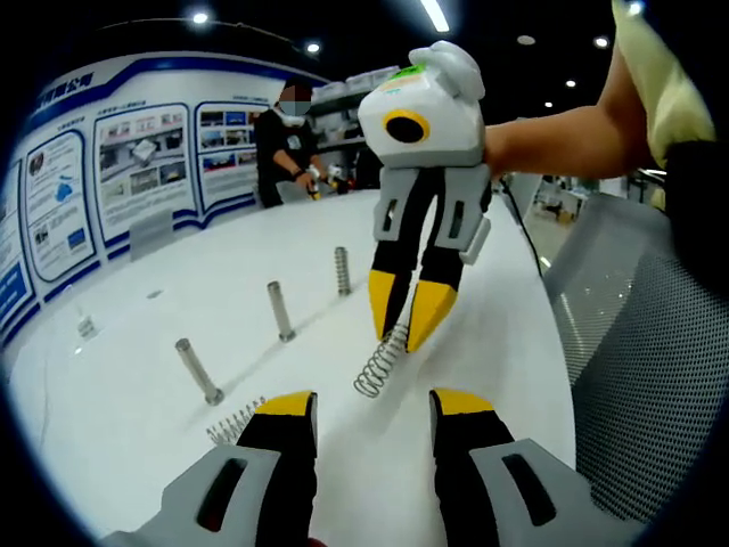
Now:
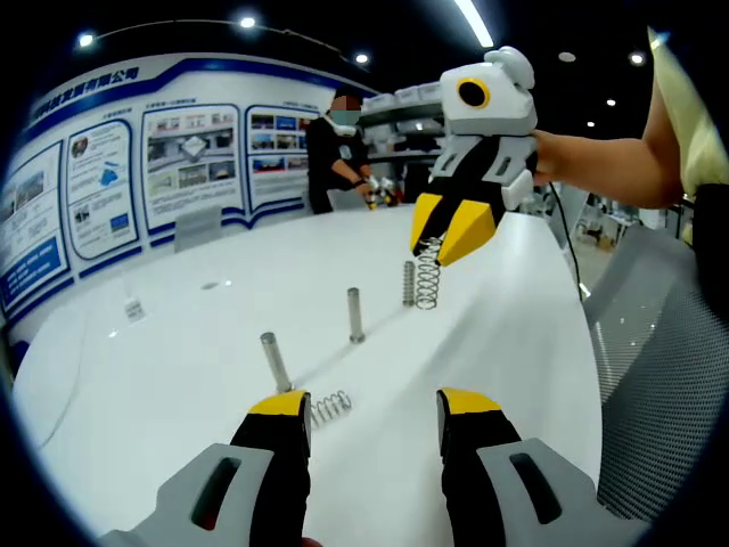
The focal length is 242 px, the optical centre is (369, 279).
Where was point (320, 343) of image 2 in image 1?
[251, 344]
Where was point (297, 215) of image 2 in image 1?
[248, 211]
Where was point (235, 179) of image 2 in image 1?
[186, 180]
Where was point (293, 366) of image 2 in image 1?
[224, 370]
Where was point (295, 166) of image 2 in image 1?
[246, 162]
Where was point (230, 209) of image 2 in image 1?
[182, 211]
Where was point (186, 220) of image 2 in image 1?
[139, 228]
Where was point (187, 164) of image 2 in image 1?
[138, 169]
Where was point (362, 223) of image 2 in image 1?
[310, 213]
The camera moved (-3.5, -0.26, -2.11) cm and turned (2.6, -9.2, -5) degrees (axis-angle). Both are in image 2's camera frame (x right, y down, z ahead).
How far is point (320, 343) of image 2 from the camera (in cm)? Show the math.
Match in image 1: (251, 344)
Lens distortion: too large to triangulate
Depth ≈ 24.7 cm
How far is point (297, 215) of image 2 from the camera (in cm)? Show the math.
Match in image 1: (248, 211)
Lens distortion: too large to triangulate
Depth ≈ 251.2 cm
